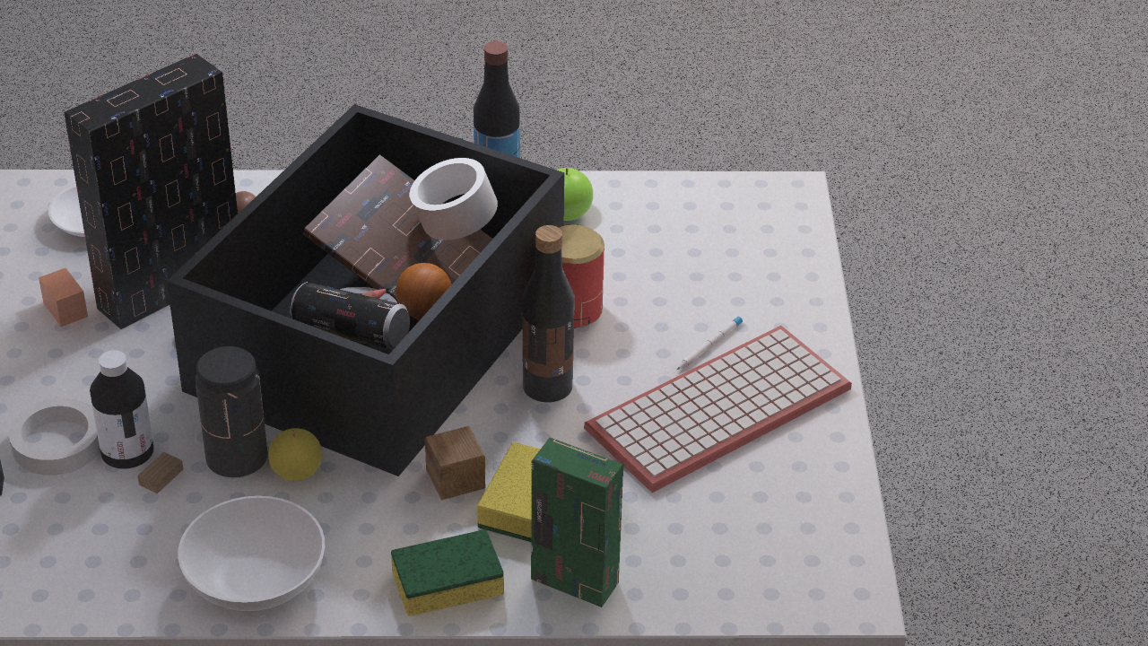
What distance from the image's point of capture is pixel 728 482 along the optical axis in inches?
97.12

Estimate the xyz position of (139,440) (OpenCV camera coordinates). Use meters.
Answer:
(-0.492, 0.133, 2.451)

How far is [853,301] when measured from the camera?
383.4cm

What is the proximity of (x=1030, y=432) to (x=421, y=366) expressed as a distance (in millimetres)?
1489

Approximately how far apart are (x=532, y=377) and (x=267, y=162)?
170.3 centimetres

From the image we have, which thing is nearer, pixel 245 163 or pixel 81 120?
pixel 81 120

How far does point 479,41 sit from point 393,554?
2277mm

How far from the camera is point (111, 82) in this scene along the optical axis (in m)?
4.316

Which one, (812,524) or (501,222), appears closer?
(812,524)

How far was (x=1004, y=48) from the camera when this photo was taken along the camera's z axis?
4459 millimetres

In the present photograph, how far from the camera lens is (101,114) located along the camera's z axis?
2485mm

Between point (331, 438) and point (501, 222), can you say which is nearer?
point (331, 438)

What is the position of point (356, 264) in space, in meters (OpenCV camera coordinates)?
(-0.261, -0.070, 2.593)

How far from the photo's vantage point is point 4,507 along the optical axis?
2420 mm

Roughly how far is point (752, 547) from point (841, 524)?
108 millimetres

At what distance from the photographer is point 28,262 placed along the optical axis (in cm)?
274.9

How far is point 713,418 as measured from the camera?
2.522 m
